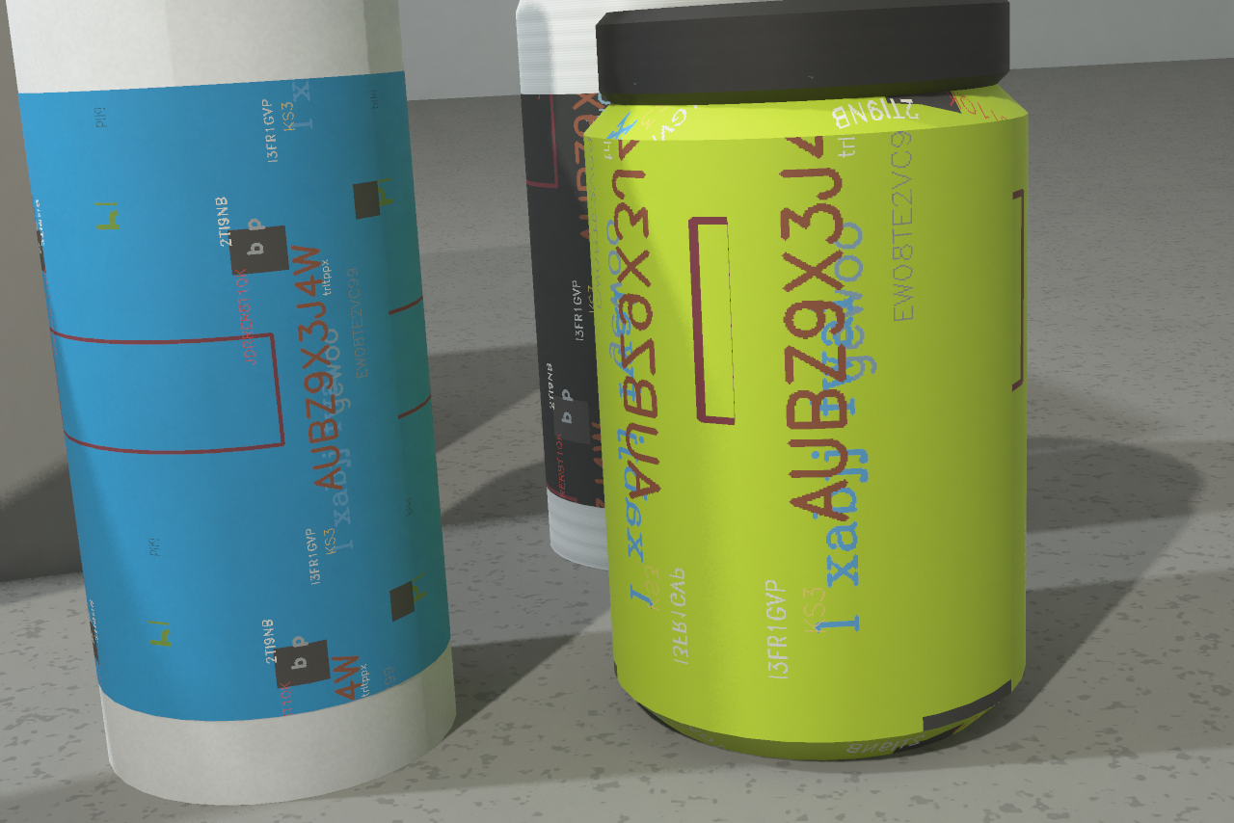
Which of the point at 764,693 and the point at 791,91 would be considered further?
the point at 764,693

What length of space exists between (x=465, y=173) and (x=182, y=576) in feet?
4.228

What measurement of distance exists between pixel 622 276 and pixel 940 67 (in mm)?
60

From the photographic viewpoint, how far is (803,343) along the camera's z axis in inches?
9.73

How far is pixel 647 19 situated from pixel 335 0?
0.158 feet

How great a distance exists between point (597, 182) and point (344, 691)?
9.4 cm

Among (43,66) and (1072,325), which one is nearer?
(43,66)

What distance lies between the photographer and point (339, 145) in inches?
9.85

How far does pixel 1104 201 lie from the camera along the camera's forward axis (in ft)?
3.361

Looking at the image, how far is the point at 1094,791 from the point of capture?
0.253 m

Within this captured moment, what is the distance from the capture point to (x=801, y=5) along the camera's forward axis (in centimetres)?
23.9

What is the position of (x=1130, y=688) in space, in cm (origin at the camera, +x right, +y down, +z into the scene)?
(9.3, 5.0, 29.1)

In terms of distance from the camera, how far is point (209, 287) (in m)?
0.245

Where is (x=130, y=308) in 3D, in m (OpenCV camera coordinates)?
(-0.075, -0.016, 0.247)

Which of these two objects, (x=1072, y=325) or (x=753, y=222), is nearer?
(x=753, y=222)

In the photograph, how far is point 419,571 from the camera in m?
0.275

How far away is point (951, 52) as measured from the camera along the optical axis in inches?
9.68
